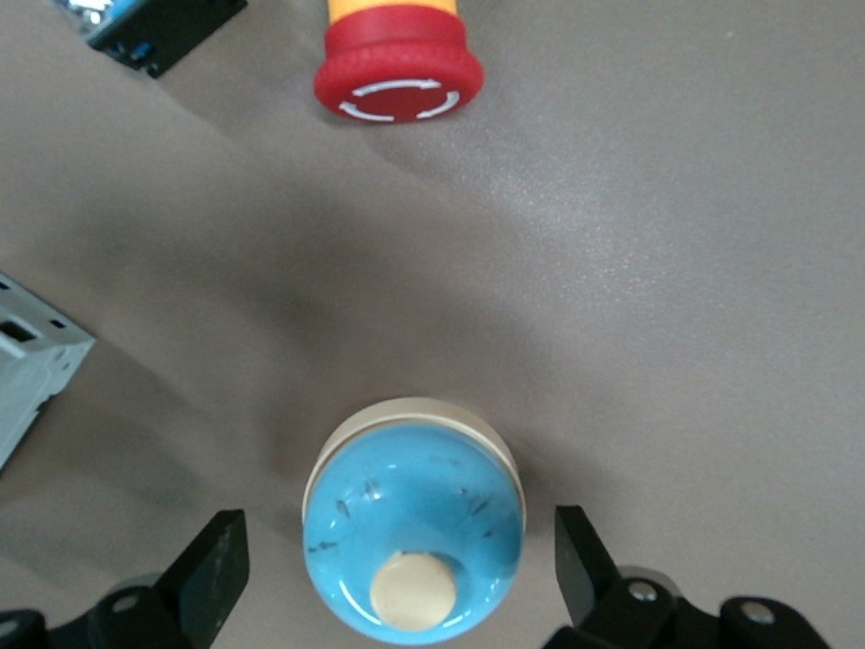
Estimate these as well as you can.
State whether the gripper appears to the left or right of the white circuit breaker in the photo. right
With the red emergency button as the reference, is the white circuit breaker down or up on screen? down
In this photo, with respect to the red emergency button, does the white circuit breaker appear left or right? left
